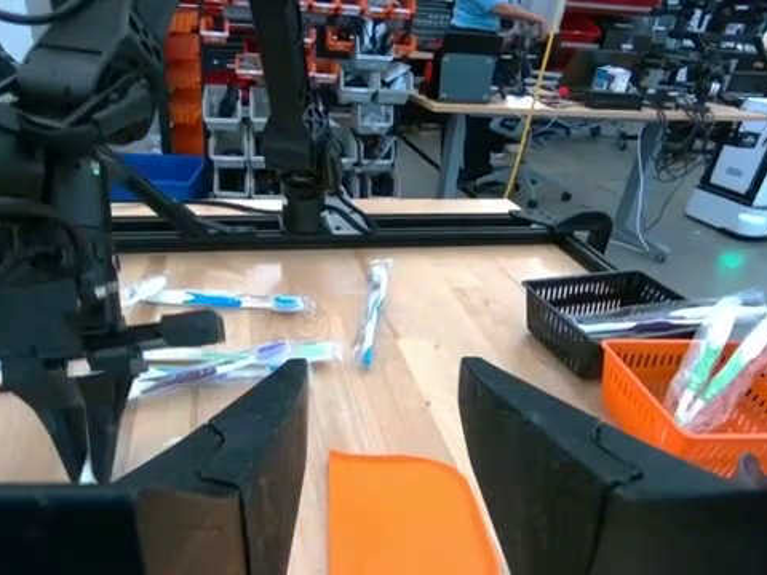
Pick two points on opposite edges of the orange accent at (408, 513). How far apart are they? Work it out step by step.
True span ~ 10.0 cm
Edges: (328, 513), (478, 513)
Span in the image = 478 - 328 = 150 px
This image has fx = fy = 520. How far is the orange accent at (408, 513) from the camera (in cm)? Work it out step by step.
Distance = focal length * true span / span in the image = 520 * 10.0 / 150 = 34.7 cm
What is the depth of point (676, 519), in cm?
4.7
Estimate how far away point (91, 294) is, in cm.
28.5
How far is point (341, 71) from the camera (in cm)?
213.7
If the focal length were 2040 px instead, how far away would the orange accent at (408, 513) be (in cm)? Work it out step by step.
Distance = focal length * true span / span in the image = 2040 * 10.0 / 150 = 136.0 cm
